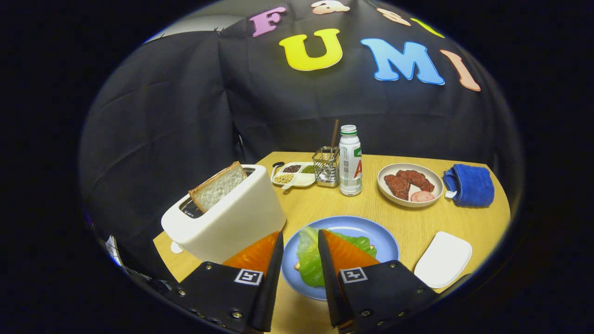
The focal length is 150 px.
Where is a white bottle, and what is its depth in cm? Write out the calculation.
Pixel: (350, 162)
Edge pixels: (338, 160), (361, 160)
Span in the image = 361 − 338 = 23 px
Real span ≈ 5.7 cm
Depth = focal length × real span / span in the image = 150 × 5.7 / 23 = 37.2 cm
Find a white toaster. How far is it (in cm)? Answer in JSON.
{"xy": [231, 218], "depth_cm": 17.9}
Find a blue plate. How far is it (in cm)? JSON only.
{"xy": [367, 232], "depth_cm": 25.1}
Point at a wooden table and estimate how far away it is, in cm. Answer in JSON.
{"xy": [418, 218], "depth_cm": 24.9}
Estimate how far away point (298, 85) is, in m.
0.600
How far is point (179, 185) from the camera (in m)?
0.614
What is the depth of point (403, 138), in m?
0.546
